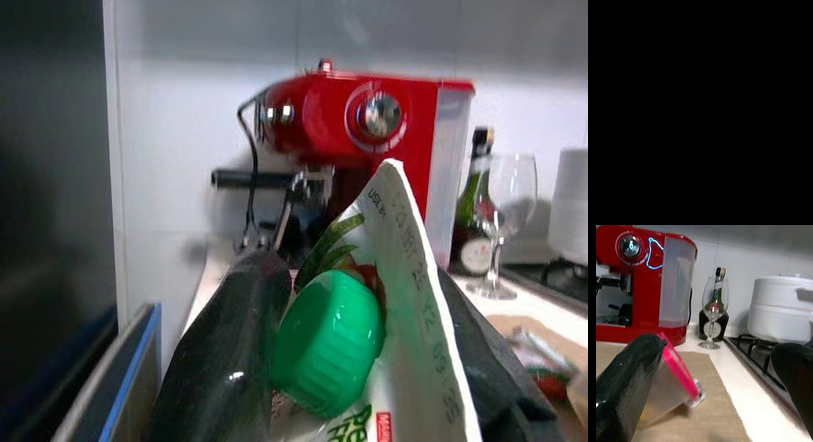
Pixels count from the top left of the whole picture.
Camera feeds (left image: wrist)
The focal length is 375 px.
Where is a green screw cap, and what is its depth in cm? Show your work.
Position in the image: (328, 343)
Edges: (296, 403), (363, 284)
Apparent size = √((363 - 296)² + (403 - 284)²) = 137 px
True size ≈ 2.8 cm
Distance from the camera = focal length · true size / apparent size = 375 · 2.8 / 137 = 7.7 cm
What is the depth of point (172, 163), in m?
0.60
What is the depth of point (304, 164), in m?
0.48
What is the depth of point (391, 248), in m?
0.08
